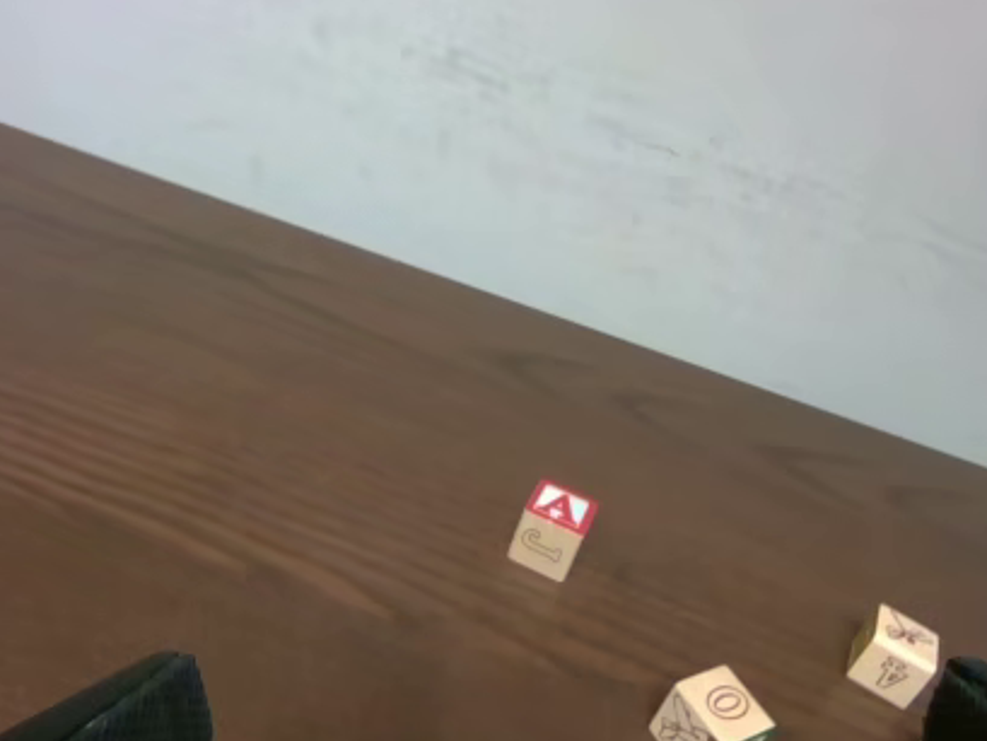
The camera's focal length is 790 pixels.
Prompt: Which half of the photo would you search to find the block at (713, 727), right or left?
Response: right

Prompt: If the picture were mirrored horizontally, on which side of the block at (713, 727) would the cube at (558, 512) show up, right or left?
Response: right

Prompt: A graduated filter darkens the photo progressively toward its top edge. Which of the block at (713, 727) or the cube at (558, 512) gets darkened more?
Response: the cube

